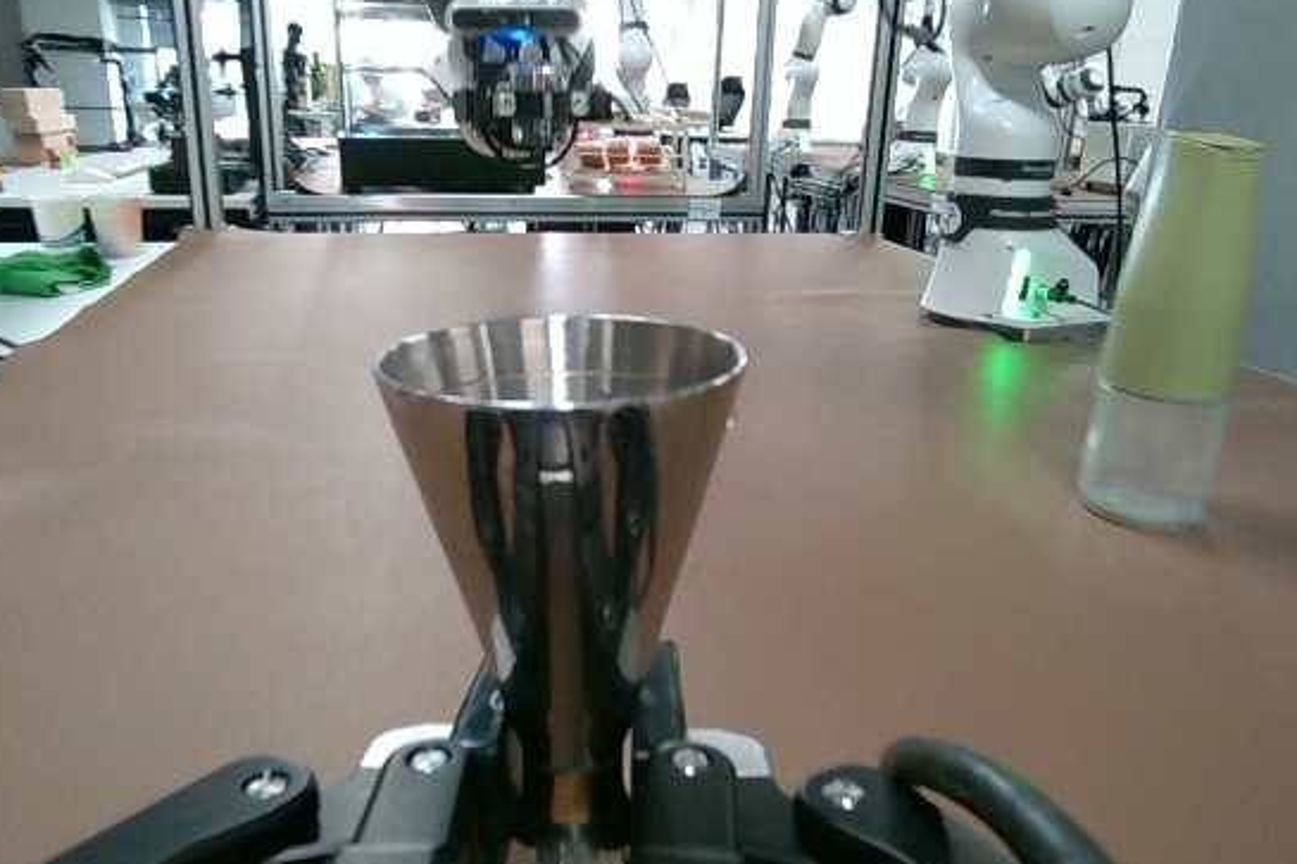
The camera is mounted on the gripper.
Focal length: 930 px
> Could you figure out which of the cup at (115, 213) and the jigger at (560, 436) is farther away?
Looks like the cup.
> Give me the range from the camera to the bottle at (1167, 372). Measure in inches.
21.2 in.
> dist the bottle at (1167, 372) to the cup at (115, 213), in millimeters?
Approximately 1359 mm.
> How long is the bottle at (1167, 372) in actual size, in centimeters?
Roughly 23.3 cm at its longest.
